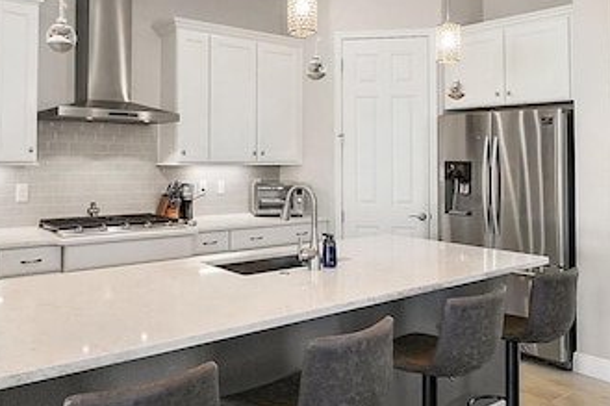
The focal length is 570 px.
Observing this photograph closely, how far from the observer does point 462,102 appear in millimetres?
4798

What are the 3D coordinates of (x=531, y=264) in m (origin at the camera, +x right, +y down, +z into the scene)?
(1.04, 0.27, 2.90)

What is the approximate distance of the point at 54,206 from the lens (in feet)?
13.1

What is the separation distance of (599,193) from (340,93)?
2048 millimetres

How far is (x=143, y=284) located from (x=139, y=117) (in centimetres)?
211

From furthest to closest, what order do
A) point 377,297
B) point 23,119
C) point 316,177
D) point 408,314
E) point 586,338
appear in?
point 316,177, point 586,338, point 23,119, point 408,314, point 377,297

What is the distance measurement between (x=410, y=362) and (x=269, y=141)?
9.70 feet

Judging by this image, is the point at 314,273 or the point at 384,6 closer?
the point at 314,273

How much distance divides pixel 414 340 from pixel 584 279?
86.6 inches

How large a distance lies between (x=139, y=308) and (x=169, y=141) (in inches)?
110

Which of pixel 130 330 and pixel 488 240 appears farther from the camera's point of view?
pixel 488 240

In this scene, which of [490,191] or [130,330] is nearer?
[130,330]

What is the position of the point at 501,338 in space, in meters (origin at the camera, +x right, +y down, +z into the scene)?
(0.79, 0.54, 2.57)

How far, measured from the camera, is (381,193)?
16.4 ft

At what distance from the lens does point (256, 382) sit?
2.19m

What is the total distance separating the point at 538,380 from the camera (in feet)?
13.4

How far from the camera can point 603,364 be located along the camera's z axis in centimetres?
415

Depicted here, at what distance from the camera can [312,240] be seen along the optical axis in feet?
9.10

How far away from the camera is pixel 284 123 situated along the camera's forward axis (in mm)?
5058

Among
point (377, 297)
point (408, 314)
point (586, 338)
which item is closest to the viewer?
point (377, 297)

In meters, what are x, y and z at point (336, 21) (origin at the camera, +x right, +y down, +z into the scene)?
(0.27, -1.62, 5.02)

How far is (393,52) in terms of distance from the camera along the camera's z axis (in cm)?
487

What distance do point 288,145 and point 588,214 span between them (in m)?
2.30
